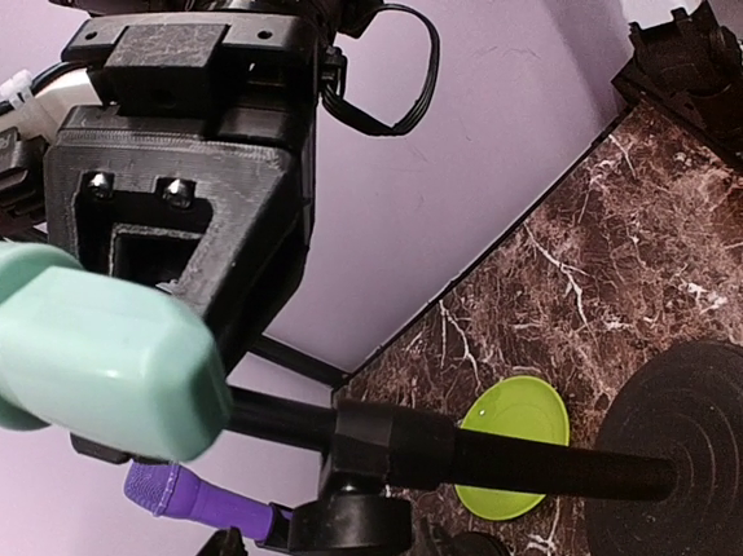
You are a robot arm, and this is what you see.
[request] Fill the blank with left or right so the sentence is incorrect for the camera view: 'The gripper is not to the ___ of the mic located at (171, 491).'
[reply] right
[request] Seen from the camera, would moving rightward make the gripper's sideways miss of the mic worse?
[reply] yes
